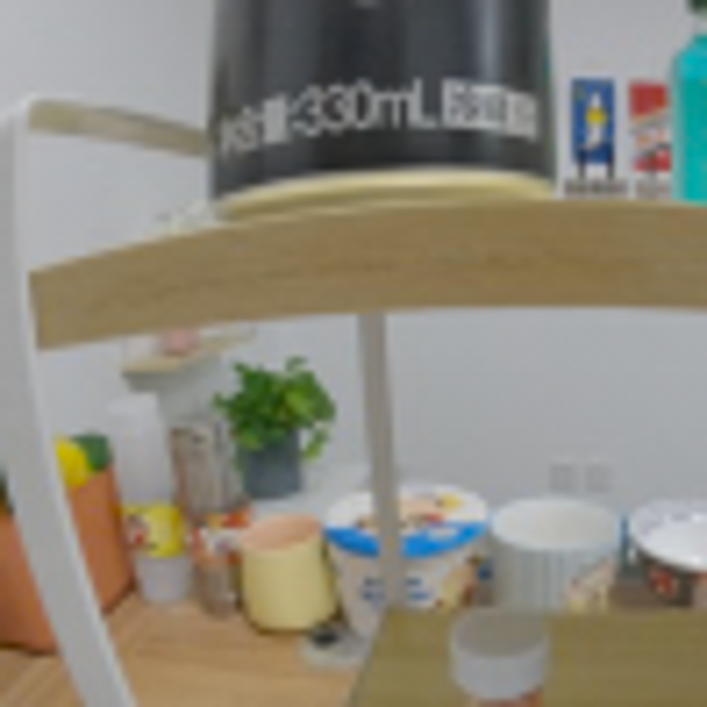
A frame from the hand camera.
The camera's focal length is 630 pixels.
Q: What distance separates the plant located at (267, 417) from the camera? Roughly is fine.
A: about 51 inches
Q: whether the orange jug located at (96, 553) is farther from the viewer than the point at (74, 610)
Return a boolean.
A: true
Q: how far away is the point at (532, 467) from the camera in this shot
Roughly is fine.
A: about 74 inches
Q: How much distance lies between the plant located at (267, 417) and the orange jug located at (96, 553), point to point? Roughly is fine.
A: about 28 inches
Q: Camera distance of the point at (424, 460)? Roughly is fine.
A: about 78 inches
Q: Depth estimate for the point at (703, 132), please. Roughly is fine.
A: about 7 inches
Q: Looking at this photo, what's the depth of the point at (3, 532)? Roughly is fine.
A: about 19 inches
